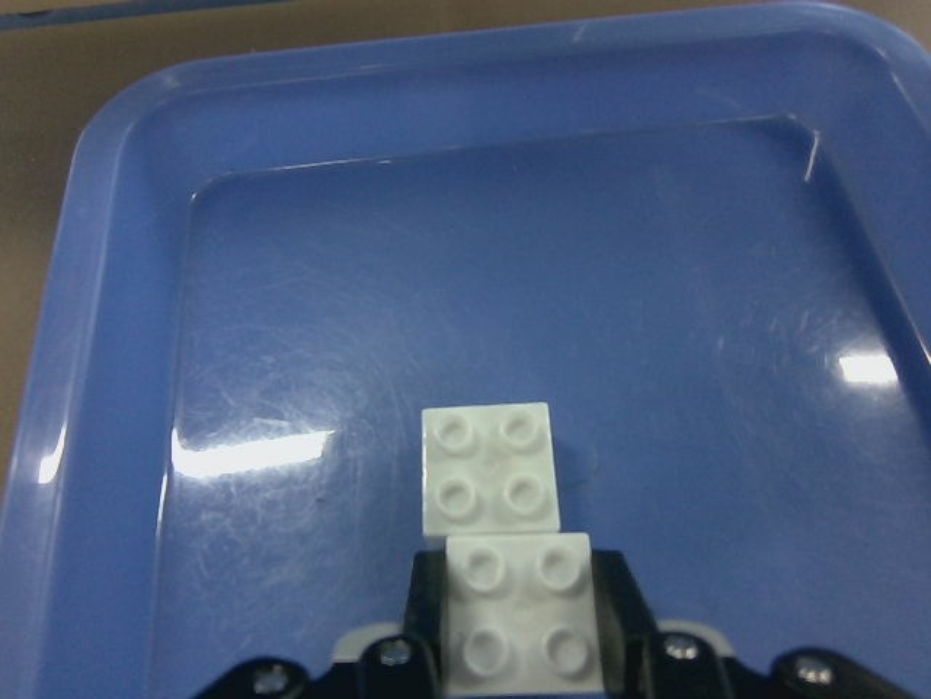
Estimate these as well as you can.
the blue tray at (645, 224) left-right relation to gripper: Right.
fingers to the blue tray at (645, 224) forward along the tool axis: 66 mm.
sensor-to-block at (521, 632) distance: 139 mm.
vertical aim offset for the blue tray at (645, 224), gripper frame: Up: 93 mm.
